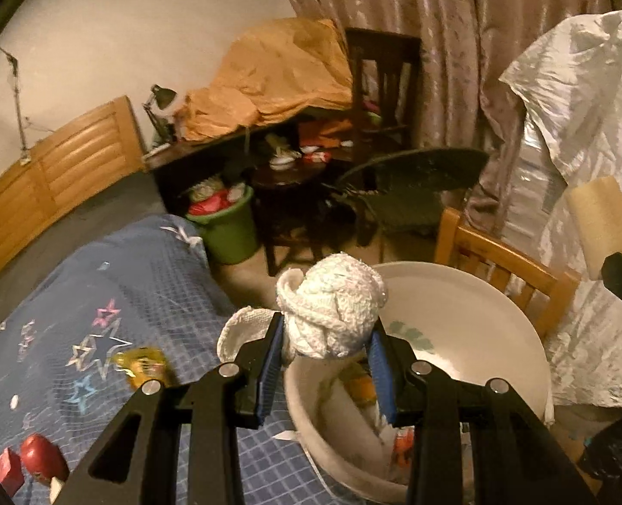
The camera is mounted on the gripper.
Relative to the camera, the crumpled white cloth at (332, 307) sits at a depth of 10.3 cm.
The z-distance from the camera to the white basin at (474, 316) is 27.7 cm.
The yellow wrapper at (144, 365) is at a depth of 21.6 cm.
Ranking the green bucket at (231, 230) and the blue star-patterned blanket at (108, 316) by depth, the farther comes out as the green bucket.
Looking at pixel (342, 83) and pixel (497, 78), the camera sits closer to pixel (497, 78).
When pixel (390, 407) and pixel (197, 135) are compared by camera distance, the farther is pixel (197, 135).
